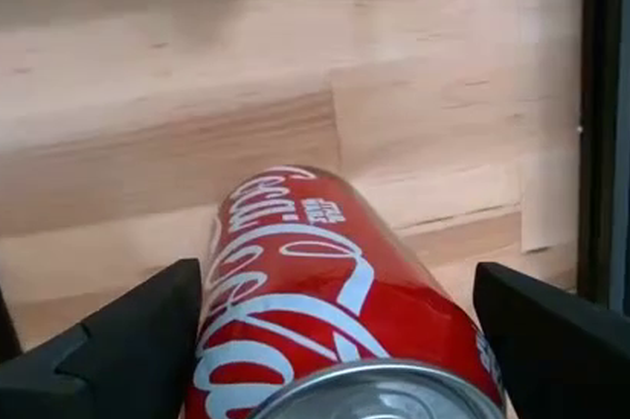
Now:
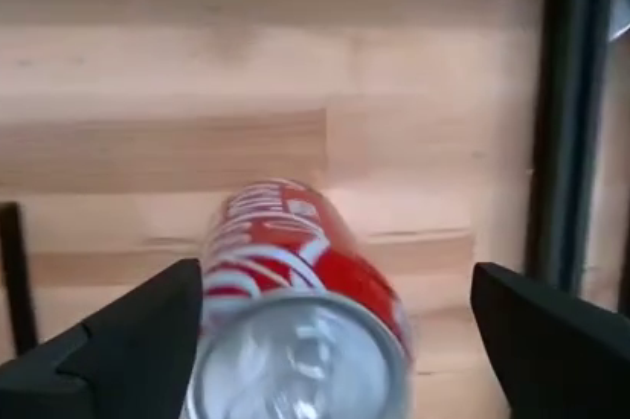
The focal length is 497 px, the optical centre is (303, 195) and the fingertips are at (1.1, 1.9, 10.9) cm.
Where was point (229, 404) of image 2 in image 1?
out of view
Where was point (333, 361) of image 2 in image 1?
out of view
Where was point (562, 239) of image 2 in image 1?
[626, 204]
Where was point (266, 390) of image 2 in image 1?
out of view
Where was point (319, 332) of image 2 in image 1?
[388, 416]
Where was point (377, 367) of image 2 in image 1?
out of view
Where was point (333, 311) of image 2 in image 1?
[402, 381]
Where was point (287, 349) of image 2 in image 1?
out of view
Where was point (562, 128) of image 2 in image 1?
[620, 73]
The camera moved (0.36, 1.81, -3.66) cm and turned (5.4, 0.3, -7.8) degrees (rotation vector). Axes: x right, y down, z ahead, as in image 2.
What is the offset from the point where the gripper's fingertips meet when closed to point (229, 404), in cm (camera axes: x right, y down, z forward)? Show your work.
In image 1: out of view, so can't triangulate
Depth by eye ~ 12.0 cm
Right of the camera = (x - centre x) * depth / focal length = (229 - 303) * 12.0 / 497 = -1.8 cm
Down from the camera = (y - centre y) * depth / focal length = (404 - 195) * 12.0 / 497 = 5.0 cm
From the fingertips = (right, down, depth) - fingertips = (-1.8, 5.0, 12.0) - (1.1, 1.9, 10.9) = (-2.9, 3.1, 1.1) cm
Would the fingertips close on that exact spot? no
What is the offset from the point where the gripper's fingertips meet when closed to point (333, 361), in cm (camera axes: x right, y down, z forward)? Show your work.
In image 1: out of view, so can't triangulate
Depth by eye ~ 12.0 cm
Right of the camera = (x - centre x) * depth / focal length = (333 - 303) * 12.0 / 497 = 0.7 cm
Down from the camera = (y - centre y) * depth / focal length = (361 - 195) * 12.0 / 497 = 4.0 cm
From the fingertips = (right, down, depth) - fingertips = (0.7, 4.0, 12.0) - (1.1, 1.9, 10.9) = (-0.4, 2.1, 1.1) cm
Would the fingertips close on that exact spot? no
